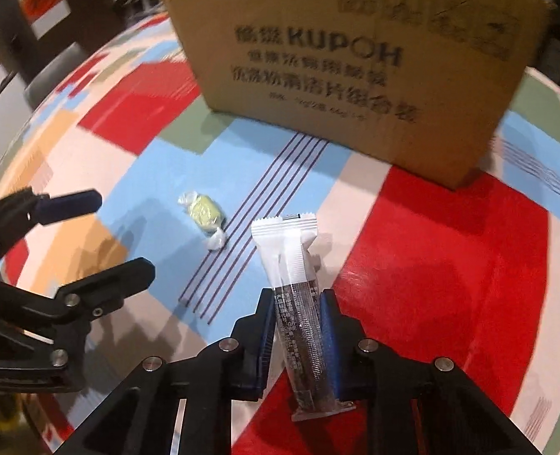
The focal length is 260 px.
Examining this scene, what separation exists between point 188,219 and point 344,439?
0.181m

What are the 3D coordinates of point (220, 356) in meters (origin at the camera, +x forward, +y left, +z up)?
(0.072, 0.019, -0.040)

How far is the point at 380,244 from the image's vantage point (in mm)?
153

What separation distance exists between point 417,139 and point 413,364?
0.428ft

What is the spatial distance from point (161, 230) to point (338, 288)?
0.447 feet

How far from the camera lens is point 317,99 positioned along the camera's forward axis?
6.14 inches

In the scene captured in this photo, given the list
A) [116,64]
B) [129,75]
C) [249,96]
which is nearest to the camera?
[249,96]

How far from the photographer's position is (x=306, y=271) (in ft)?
0.393

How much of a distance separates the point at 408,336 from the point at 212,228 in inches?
5.65

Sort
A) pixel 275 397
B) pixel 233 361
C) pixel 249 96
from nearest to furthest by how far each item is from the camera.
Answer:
pixel 233 361 → pixel 275 397 → pixel 249 96

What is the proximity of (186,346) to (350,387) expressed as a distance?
0.119 m

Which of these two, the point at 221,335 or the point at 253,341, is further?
the point at 221,335

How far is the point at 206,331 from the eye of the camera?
146 mm

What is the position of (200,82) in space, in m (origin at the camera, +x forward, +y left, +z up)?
(0.195, 0.073, 0.129)

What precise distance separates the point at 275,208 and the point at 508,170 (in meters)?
0.212

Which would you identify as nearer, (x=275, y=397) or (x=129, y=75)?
(x=275, y=397)

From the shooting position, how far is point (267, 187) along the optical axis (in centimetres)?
18.4

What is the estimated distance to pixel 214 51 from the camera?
0.503 ft

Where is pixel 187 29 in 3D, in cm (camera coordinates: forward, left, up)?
(14.0, 7.2, 14.6)

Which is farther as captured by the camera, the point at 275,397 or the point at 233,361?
the point at 275,397

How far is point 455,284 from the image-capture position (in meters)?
0.132

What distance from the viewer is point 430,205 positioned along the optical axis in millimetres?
158

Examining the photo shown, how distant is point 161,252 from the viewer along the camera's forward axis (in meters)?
0.176
